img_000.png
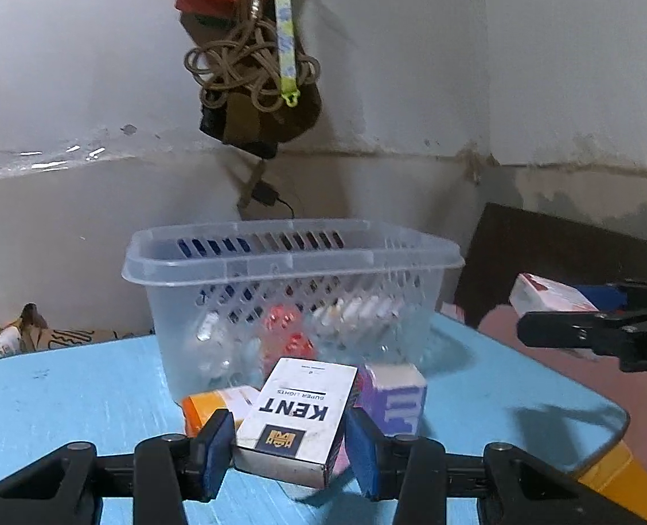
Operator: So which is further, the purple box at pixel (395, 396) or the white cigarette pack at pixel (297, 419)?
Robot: the purple box
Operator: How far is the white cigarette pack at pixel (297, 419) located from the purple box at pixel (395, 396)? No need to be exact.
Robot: 144 mm
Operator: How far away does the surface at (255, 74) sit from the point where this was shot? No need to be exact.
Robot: 842 mm
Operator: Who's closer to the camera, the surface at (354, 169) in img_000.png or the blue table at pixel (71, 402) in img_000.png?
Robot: the blue table at pixel (71, 402) in img_000.png
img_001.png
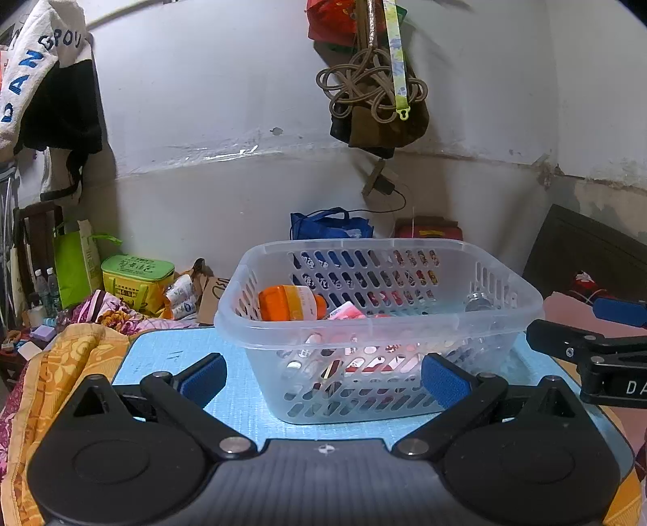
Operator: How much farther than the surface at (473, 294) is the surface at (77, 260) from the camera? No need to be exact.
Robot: 440 mm
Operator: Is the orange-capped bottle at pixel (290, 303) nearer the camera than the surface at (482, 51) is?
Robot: yep
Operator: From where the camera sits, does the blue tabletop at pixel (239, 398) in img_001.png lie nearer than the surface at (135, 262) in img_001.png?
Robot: yep
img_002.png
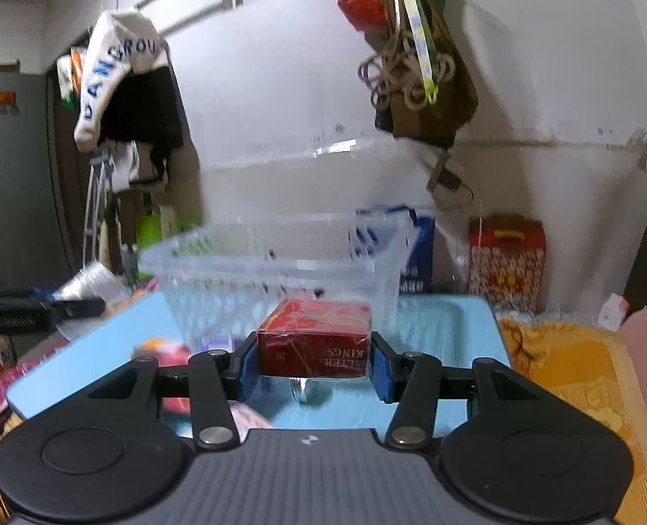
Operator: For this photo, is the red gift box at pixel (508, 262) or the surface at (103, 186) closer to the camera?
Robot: the red gift box at pixel (508, 262)
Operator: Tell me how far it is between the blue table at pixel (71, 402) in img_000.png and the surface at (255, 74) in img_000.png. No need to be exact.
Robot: 750 mm
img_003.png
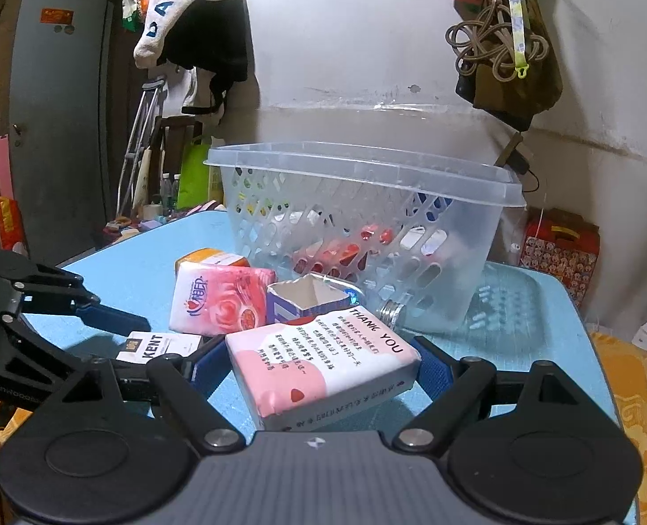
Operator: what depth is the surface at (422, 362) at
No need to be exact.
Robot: 120 mm
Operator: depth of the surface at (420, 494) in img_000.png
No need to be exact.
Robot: 72 mm
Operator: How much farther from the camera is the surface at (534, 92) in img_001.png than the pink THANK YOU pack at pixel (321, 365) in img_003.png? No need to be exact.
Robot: 706 mm
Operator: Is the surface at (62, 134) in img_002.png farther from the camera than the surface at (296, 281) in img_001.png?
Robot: yep
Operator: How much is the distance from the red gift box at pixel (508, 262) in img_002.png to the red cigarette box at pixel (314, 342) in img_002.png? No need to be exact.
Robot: 986 mm
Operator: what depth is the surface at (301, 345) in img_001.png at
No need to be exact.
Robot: 195 mm
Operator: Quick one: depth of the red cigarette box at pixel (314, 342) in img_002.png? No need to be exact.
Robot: 119 mm
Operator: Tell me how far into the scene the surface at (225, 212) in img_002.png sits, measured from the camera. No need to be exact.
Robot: 1274 mm
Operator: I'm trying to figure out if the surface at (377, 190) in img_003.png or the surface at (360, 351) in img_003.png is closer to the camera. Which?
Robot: the surface at (360, 351) in img_003.png
